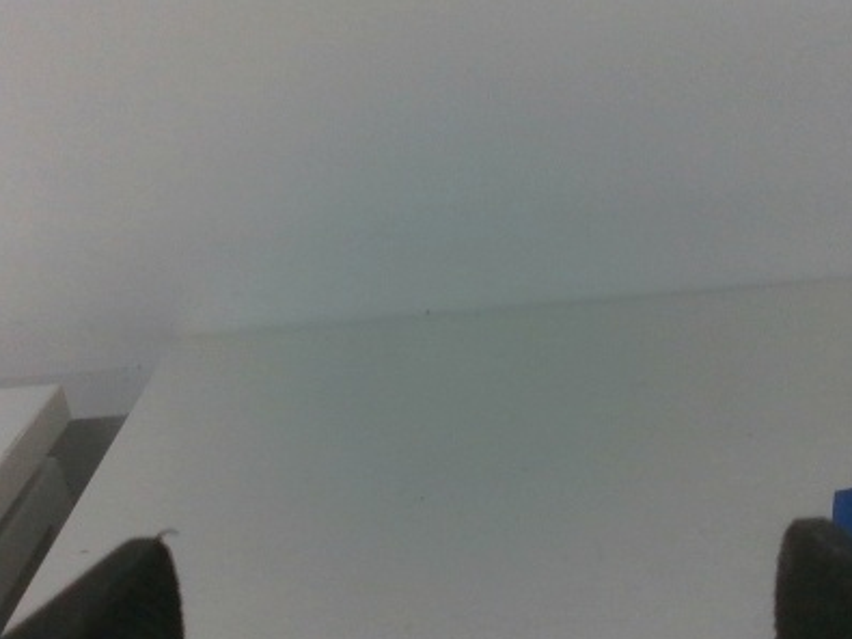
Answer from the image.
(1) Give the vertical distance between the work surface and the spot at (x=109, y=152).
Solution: Approximately 0.126 m.
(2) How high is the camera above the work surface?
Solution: Approximately 0.269 m.
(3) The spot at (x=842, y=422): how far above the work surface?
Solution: Approximately 0.000 m.
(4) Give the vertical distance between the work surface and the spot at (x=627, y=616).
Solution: Approximately 0.000 m.
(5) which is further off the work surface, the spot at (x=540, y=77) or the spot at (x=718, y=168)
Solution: The spot at (x=540, y=77).
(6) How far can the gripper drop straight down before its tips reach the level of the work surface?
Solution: Approximately 0.187 m.
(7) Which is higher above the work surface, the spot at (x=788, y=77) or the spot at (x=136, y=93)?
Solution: The spot at (x=136, y=93).
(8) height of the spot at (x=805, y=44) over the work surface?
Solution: Approximately 0.150 m.
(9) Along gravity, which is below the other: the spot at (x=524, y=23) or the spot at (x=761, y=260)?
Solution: The spot at (x=761, y=260).
